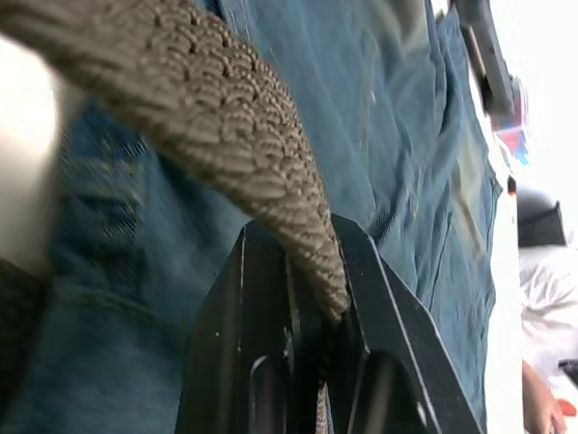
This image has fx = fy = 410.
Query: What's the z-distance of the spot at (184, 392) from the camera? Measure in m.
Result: 0.056m.
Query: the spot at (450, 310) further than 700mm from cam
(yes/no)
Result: No
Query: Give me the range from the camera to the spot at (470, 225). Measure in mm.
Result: Approximately 422mm.
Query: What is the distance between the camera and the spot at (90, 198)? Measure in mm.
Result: Maybe 97mm.
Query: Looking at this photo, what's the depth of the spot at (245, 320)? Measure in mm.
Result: 58mm from the camera.
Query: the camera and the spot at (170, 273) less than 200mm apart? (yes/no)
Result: Yes
